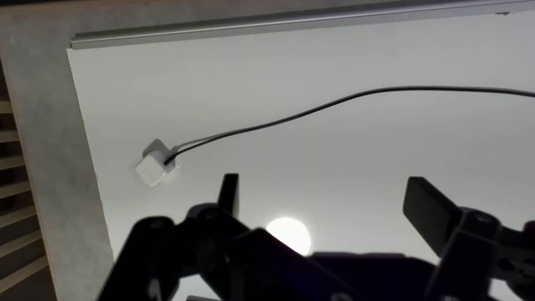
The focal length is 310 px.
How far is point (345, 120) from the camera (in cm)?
43.1
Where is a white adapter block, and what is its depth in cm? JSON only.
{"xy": [151, 169], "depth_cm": 48.3}
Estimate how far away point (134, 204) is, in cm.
55.0
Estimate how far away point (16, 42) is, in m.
0.507
